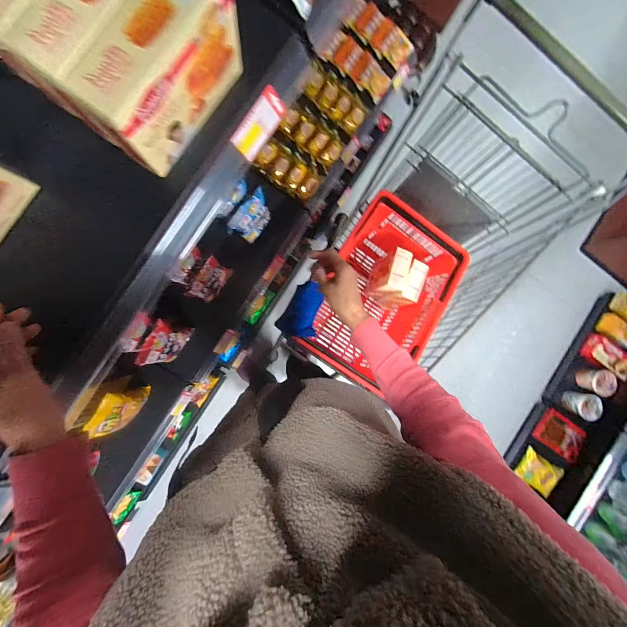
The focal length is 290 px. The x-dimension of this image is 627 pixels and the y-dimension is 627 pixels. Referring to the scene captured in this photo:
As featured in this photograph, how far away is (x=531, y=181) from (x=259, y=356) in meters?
1.072

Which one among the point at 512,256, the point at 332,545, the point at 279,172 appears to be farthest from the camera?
the point at 279,172

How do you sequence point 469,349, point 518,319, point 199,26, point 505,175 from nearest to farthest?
1. point 199,26
2. point 505,175
3. point 518,319
4. point 469,349

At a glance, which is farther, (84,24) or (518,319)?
(518,319)

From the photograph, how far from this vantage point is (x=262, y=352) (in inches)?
50.18

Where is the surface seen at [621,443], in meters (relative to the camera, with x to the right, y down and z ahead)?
(1.186, 0.502, 1.128)

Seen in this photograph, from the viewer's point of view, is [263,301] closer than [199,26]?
No

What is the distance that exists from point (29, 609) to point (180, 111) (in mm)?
506

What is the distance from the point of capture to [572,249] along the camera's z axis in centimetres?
144.3

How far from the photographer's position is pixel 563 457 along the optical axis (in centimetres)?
135.4

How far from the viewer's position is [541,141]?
62.0cm

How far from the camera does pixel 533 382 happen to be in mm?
1511

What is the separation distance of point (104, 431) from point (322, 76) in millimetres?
1205

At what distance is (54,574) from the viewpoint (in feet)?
0.937

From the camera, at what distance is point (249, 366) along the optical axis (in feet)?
4.141

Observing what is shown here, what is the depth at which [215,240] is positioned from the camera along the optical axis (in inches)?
39.63

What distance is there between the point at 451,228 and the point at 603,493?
121.3 cm

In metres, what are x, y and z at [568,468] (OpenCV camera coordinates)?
(1.166, 0.709, 1.338)

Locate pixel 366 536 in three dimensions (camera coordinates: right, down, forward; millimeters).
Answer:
(37, 154, 202)

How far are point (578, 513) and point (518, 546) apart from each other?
1.539 m

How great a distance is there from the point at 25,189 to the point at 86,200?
0.470 ft

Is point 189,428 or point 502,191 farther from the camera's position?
point 189,428

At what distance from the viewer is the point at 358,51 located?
0.923 meters
